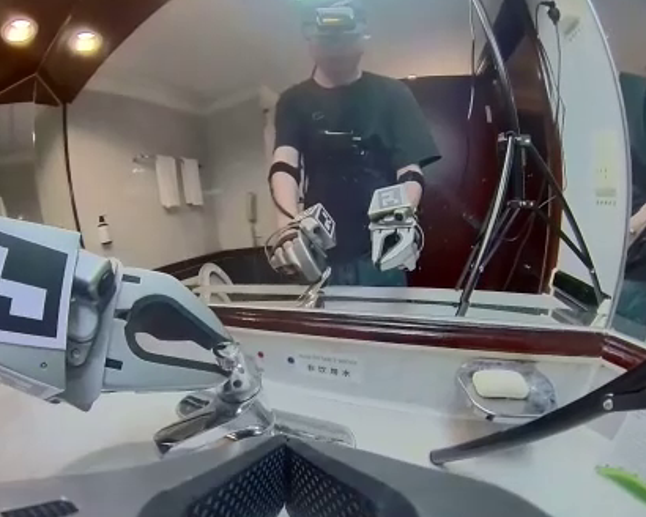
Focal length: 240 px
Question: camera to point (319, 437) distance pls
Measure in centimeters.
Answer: Close to 23.2 centimeters.

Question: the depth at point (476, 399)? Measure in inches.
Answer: Roughly 7.5 inches.

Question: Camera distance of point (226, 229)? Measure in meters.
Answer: Looks like 1.958 meters.

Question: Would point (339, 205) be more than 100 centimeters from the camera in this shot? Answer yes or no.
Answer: no

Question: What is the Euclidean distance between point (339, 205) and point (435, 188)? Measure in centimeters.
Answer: It's about 80.9 centimeters.

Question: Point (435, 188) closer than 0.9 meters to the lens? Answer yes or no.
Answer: no

